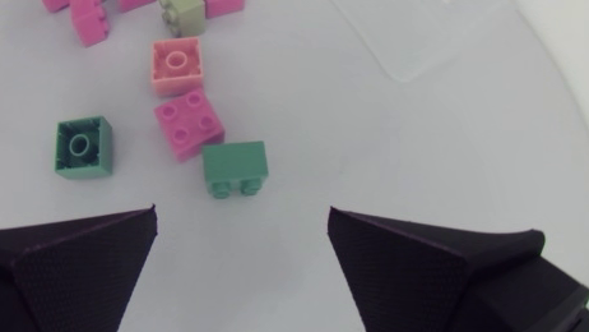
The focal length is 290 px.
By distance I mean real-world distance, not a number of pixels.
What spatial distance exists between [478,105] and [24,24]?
0.445 m

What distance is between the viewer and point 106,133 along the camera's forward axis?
0.142 metres

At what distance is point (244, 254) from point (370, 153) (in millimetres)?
106

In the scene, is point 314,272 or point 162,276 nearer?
point 162,276

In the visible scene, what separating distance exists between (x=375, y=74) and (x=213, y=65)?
12.5 cm

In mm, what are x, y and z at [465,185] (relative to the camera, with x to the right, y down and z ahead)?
(146, 19, 214)

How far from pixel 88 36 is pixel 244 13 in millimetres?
123

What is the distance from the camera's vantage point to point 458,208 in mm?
207

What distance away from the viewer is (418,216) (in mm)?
195

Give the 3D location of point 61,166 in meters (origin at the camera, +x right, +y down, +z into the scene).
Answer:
(-0.130, 0.003, 0.125)

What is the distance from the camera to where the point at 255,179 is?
0.146 meters

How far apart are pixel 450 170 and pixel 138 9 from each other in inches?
11.19

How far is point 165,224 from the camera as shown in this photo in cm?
15.2

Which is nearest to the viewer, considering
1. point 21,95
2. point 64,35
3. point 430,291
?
point 430,291

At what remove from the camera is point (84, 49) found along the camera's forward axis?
0.536 feet

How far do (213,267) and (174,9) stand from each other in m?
0.165

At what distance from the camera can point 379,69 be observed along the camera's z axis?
0.221 meters

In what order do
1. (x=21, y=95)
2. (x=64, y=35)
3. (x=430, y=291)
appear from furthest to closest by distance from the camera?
(x=64, y=35), (x=21, y=95), (x=430, y=291)

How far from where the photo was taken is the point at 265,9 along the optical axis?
210mm

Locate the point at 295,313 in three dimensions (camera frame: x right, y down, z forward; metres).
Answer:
(0.003, 0.087, 0.157)

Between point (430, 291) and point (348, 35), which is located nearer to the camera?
point (430, 291)

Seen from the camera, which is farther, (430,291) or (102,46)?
(102,46)

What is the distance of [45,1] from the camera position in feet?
0.474
